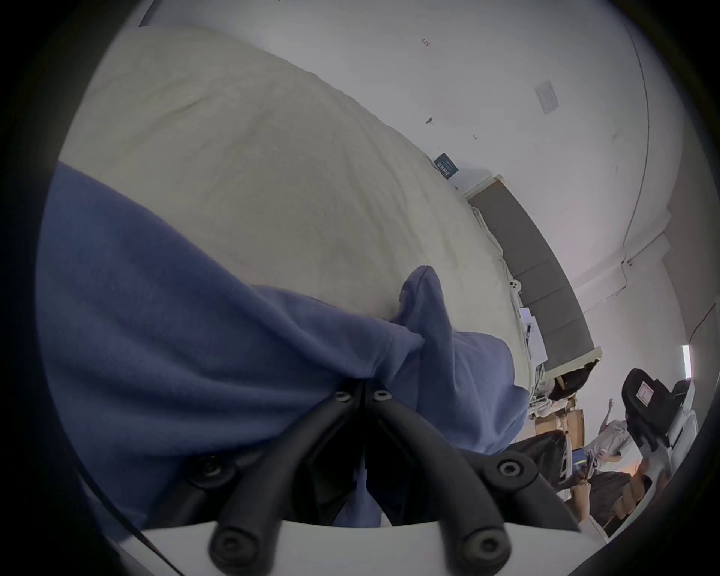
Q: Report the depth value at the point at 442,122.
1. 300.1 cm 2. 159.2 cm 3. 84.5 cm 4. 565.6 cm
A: 3
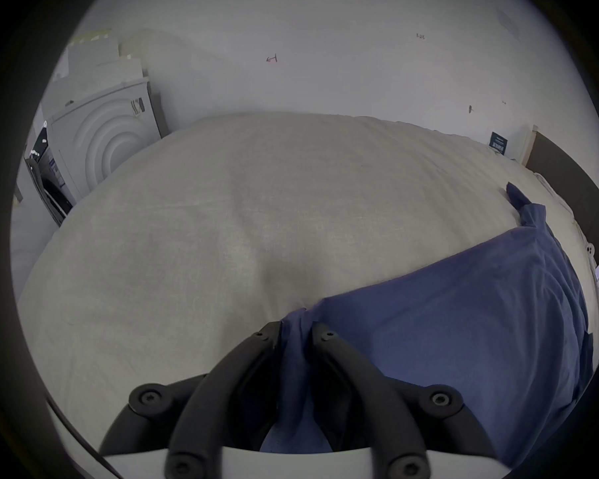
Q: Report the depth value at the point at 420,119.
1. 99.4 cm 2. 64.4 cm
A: 2
